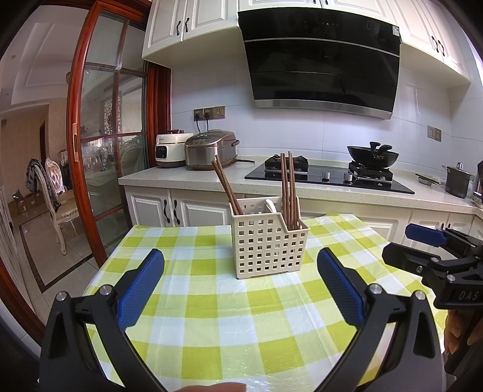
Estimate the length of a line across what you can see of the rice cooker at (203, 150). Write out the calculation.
True span: about 33.2 cm
Opposite edges: (184, 155), (239, 143)
Apparent span = sqrt((239 - 184)^2 + (155 - 143)^2) = 56 px
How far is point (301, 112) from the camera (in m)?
1.075
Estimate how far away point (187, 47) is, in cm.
87.9
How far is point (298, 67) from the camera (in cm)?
80.1
